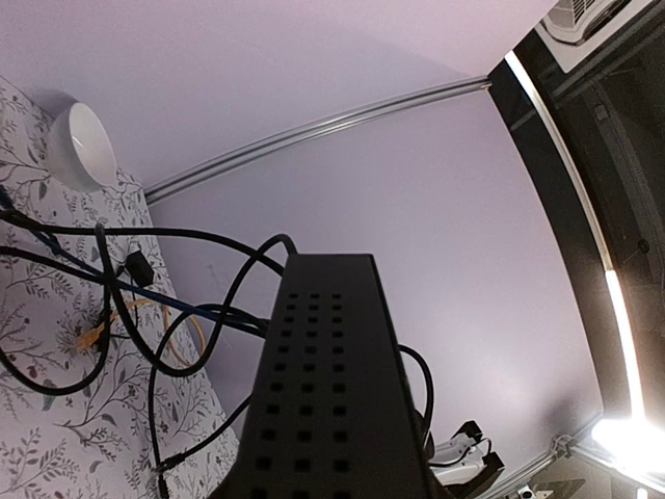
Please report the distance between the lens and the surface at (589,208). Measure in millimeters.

~1717 millimeters

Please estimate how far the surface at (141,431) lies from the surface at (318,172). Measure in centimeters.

~64.0 centimeters

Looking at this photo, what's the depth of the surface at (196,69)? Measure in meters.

~0.445 meters

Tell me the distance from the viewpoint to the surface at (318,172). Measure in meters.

~0.807 meters

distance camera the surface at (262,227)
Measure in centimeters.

~77.7 centimeters

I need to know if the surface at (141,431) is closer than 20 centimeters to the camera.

no

